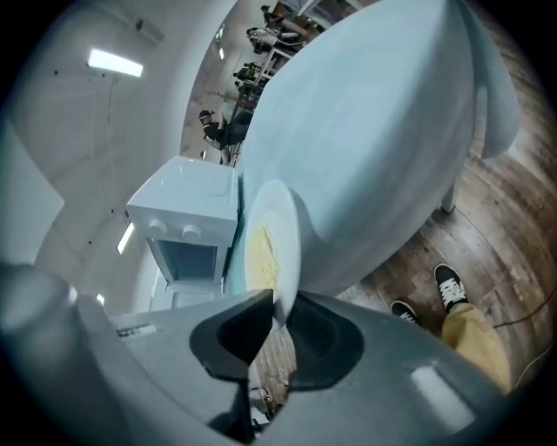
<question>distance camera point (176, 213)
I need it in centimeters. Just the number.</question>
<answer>21.3</answer>
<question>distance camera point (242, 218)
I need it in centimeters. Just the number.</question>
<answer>31.7</answer>
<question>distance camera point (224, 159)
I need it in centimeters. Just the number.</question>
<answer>260.4</answer>
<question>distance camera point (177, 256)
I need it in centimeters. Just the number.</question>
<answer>47.7</answer>
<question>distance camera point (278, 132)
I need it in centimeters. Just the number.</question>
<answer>17.1</answer>
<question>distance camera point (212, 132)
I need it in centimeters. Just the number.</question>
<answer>201.0</answer>
